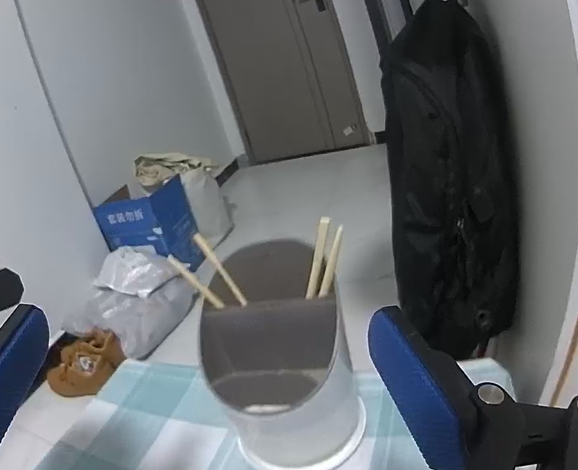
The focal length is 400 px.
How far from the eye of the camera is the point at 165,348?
3.787 feet

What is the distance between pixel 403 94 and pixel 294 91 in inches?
86.02

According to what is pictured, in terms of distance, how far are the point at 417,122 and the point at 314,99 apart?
2.187 meters

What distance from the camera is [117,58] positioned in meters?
1.601

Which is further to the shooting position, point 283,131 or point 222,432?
point 283,131

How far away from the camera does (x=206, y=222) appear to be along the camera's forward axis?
1.671 m

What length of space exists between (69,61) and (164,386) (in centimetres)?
143.6

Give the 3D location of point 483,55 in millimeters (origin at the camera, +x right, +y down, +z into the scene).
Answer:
(214, -178, 353)

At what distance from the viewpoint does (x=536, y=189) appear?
0.338 m

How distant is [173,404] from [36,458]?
0.761m

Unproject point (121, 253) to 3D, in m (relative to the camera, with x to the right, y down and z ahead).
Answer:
(-0.605, 0.077, 1.358)

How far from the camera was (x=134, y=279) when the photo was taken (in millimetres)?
1271

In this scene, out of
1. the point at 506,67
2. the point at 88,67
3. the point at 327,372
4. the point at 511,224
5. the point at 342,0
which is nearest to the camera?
the point at 327,372

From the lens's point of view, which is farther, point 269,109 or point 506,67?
point 269,109

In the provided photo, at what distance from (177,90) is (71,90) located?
0.845m

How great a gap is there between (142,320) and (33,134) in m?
0.751

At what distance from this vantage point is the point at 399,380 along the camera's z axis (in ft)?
0.320

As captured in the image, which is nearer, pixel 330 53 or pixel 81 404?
pixel 81 404

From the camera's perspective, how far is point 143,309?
1.168m

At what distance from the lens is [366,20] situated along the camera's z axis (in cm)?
208.4

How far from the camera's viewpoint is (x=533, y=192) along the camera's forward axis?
353mm

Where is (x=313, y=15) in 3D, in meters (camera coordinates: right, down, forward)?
(0.197, -1.310, 2.148)

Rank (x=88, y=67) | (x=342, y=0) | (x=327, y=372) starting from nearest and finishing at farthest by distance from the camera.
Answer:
(x=327, y=372)
(x=88, y=67)
(x=342, y=0)
